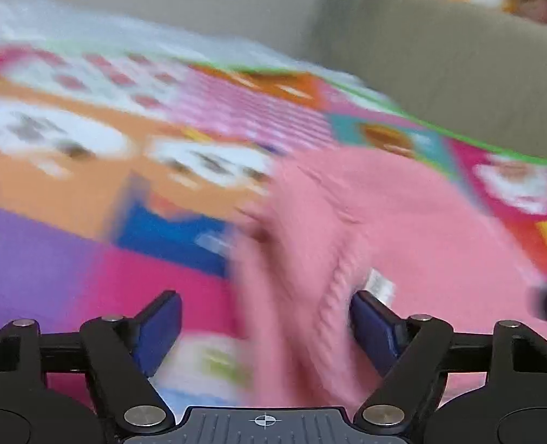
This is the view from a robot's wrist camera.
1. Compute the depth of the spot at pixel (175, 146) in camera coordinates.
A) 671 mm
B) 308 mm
B
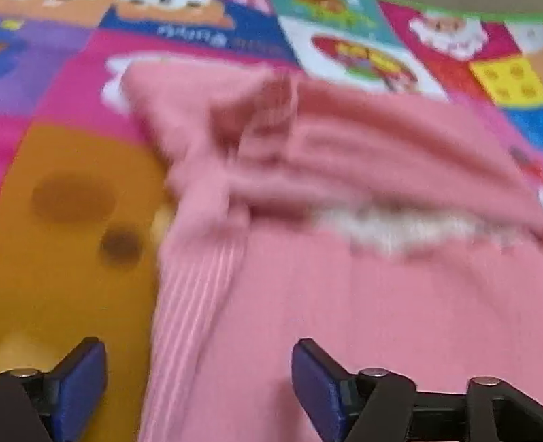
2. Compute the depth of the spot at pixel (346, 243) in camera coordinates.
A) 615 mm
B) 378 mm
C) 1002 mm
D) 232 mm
D
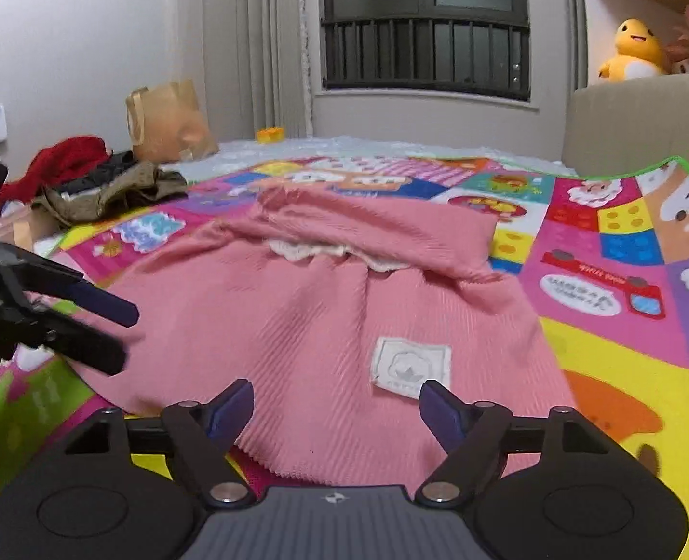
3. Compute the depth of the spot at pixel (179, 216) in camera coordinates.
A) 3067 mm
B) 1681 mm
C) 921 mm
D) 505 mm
D
